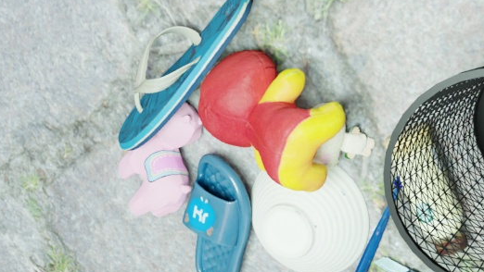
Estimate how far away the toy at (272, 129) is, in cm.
105.1
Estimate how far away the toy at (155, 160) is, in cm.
117.2
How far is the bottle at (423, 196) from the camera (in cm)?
103.3
